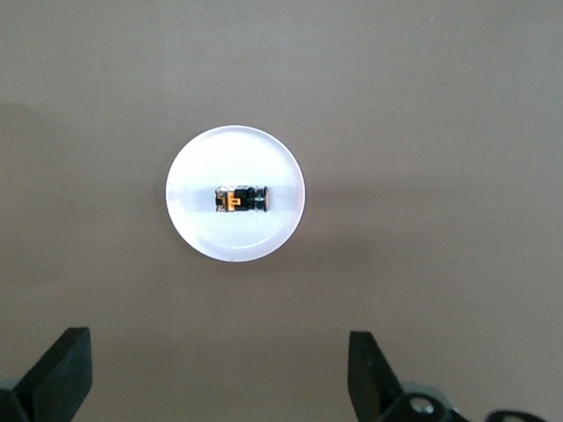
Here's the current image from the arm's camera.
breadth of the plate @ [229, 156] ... 18.4 cm.
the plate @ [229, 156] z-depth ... 59.4 cm.
